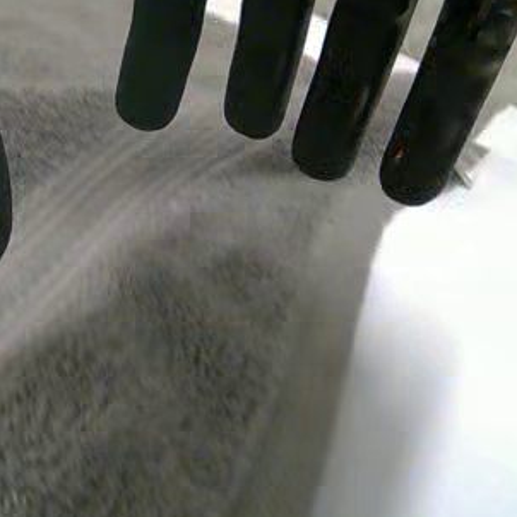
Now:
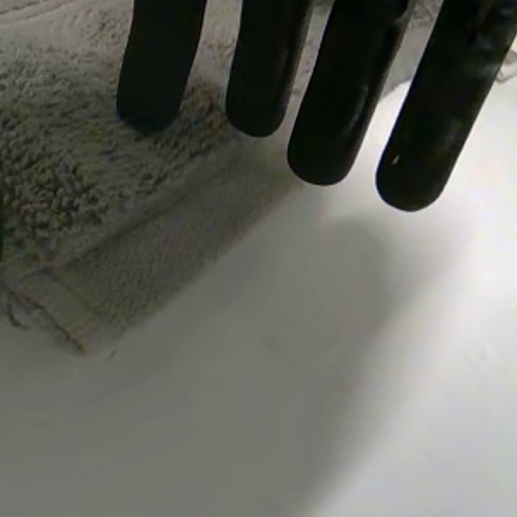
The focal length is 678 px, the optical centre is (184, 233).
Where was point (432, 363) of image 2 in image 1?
[470, 483]
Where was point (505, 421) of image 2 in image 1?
out of view
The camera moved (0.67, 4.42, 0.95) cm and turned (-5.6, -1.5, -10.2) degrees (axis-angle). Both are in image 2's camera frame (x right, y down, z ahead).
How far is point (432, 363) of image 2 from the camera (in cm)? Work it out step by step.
In image 1: (470, 483)
Lens distortion: small
Corrected for the turn = (470, 483) rotated by (5.6, 1.5, 10.2) degrees = (439, 459)
Shift in y = 459 - 363 = 96 px
Pixels from centre = 459 - 233 = 226 px
Depth = (focal length * move down - pixels from centre * move ahead) / shift = (678 * 4.42 - 226 * 0.95) / 96 = (2996.76 - 214.7) / 96 = 2782.06 / 96 = 29.0 cm
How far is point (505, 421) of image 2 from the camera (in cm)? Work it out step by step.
In image 1: out of view, so can't triangulate
Depth by eye: about 27.2 cm
